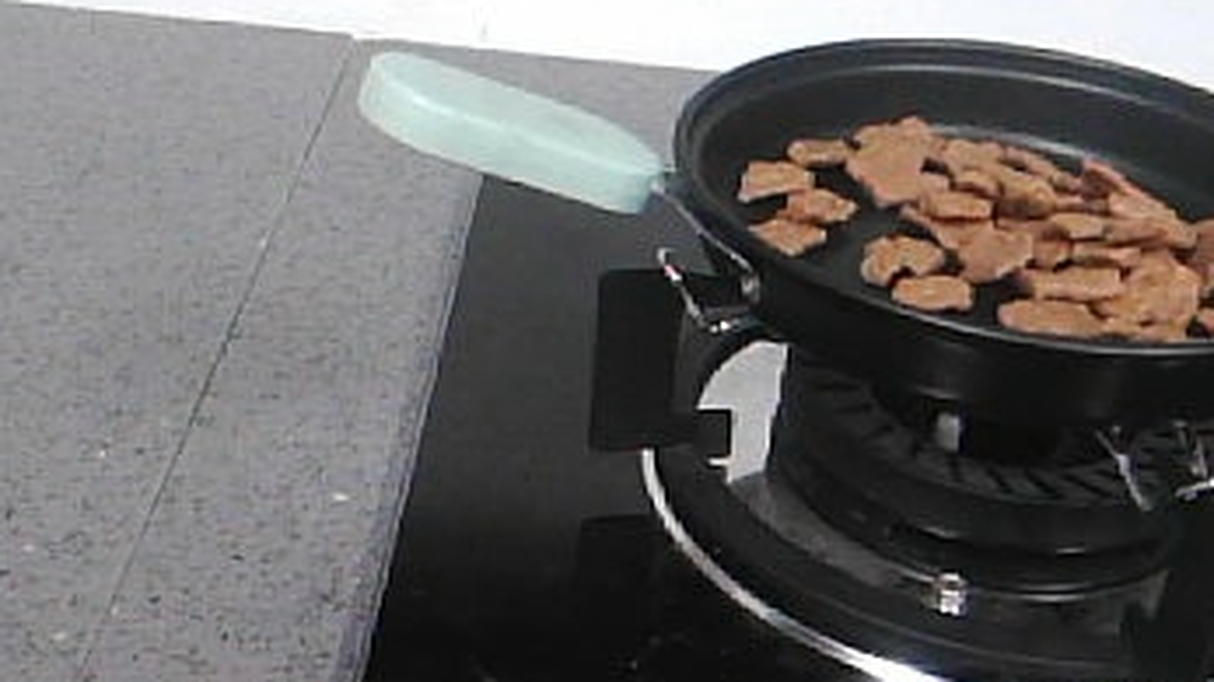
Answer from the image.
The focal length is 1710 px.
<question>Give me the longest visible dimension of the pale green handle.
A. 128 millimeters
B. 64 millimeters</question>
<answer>B</answer>
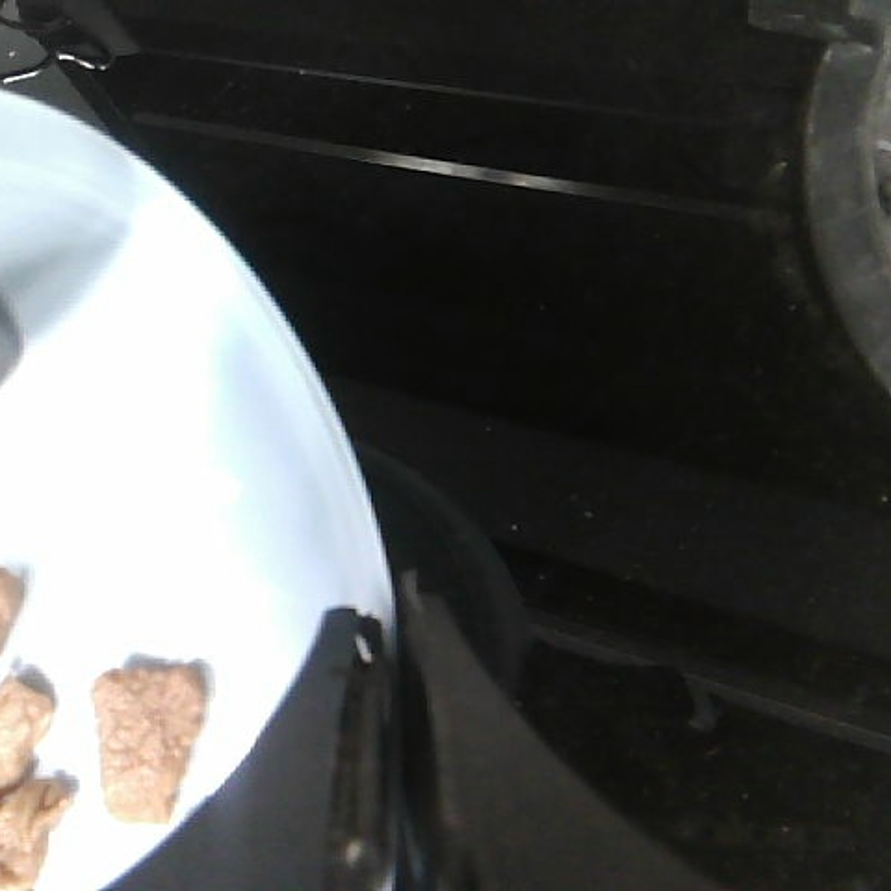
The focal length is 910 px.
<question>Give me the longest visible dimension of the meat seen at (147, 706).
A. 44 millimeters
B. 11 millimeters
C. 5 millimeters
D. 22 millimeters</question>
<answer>D</answer>
